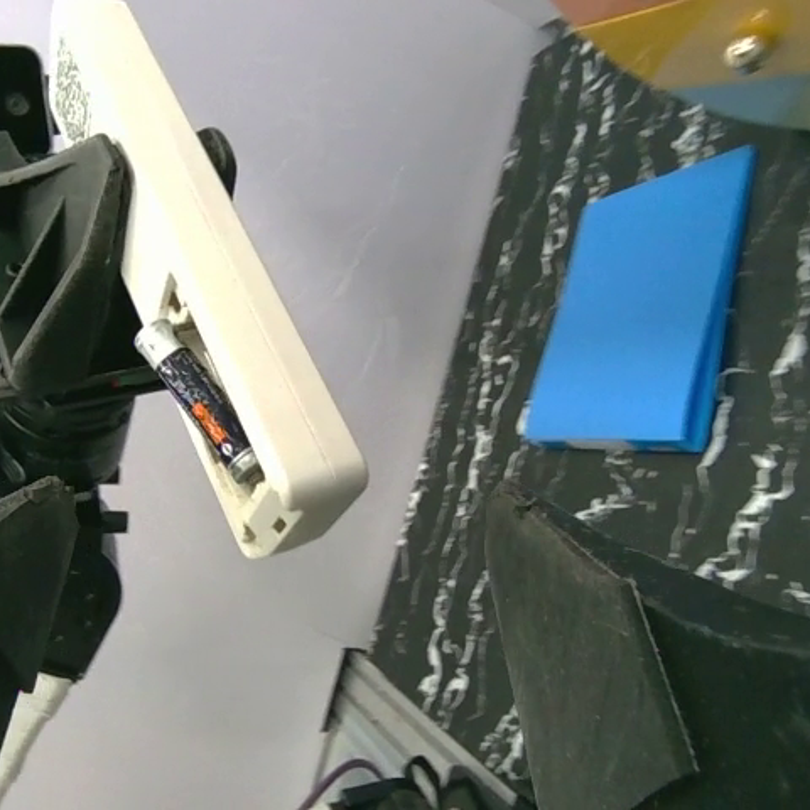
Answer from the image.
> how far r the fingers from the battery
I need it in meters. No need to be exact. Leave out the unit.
0.03
